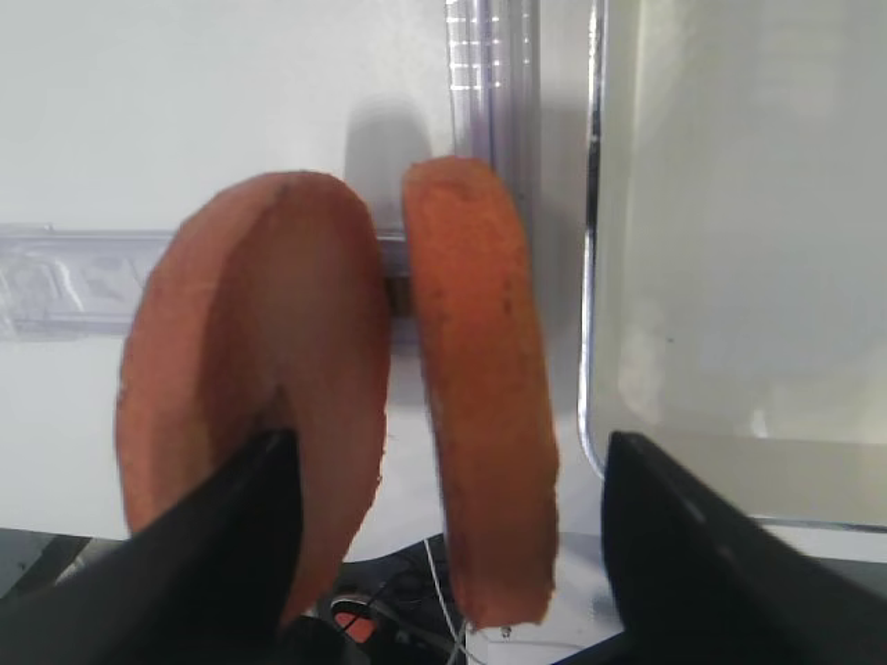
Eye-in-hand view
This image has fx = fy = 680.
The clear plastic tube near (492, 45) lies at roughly 0.164 meters from the camera.
